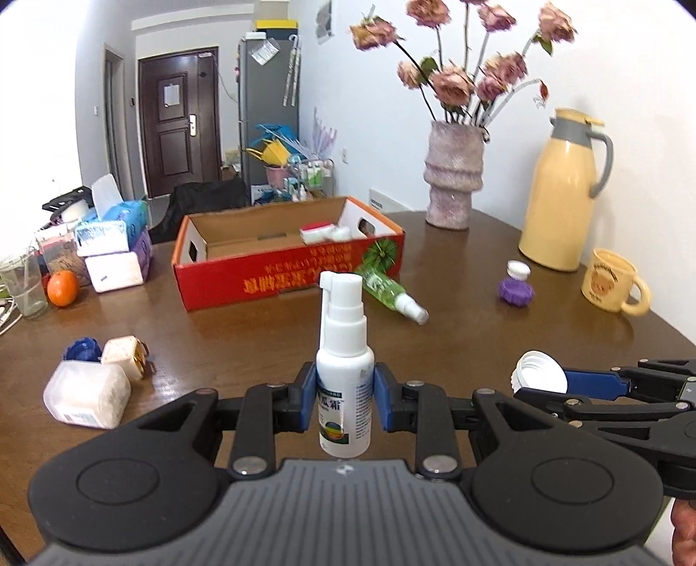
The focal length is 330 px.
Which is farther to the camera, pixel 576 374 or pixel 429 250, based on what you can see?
pixel 429 250

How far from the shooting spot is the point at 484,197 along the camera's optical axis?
91.5cm

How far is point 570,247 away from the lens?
0.515 metres

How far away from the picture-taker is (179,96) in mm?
3448

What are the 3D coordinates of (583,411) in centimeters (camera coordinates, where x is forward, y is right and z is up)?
(12.0, 11.5, -5.9)

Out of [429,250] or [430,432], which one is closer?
[430,432]

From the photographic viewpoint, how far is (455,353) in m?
0.347

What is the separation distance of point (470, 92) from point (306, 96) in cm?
245.4

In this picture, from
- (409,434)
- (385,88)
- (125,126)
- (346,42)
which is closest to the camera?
(409,434)

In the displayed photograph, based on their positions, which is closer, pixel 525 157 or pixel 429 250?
pixel 429 250

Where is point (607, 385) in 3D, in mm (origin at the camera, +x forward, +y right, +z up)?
(150, 163, -60)

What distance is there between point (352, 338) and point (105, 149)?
3602 mm

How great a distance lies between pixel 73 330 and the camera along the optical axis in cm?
34.5

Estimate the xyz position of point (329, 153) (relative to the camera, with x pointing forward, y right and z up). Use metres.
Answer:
(2.134, -0.121, 0.954)

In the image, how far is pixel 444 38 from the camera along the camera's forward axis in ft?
2.810

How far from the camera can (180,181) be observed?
4.040 meters

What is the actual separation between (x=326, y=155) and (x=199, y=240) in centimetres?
187.0

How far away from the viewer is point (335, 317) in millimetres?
135

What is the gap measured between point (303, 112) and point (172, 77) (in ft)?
8.149

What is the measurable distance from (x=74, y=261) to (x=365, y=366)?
569mm

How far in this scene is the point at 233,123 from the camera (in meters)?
3.939

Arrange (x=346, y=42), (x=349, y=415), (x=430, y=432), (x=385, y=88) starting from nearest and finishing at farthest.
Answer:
(x=430, y=432), (x=349, y=415), (x=385, y=88), (x=346, y=42)

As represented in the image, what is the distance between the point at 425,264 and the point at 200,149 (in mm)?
4481
